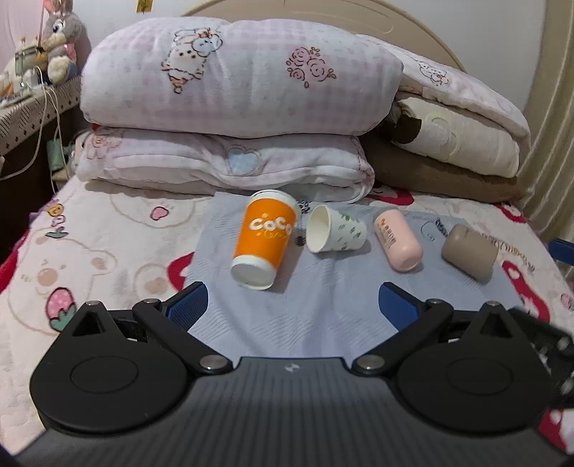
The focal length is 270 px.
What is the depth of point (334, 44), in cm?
39.9
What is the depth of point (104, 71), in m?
0.334
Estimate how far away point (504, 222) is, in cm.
64.7
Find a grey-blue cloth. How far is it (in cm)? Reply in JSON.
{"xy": [319, 308], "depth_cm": 34.1}
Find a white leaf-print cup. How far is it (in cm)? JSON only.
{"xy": [332, 231], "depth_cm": 38.5}
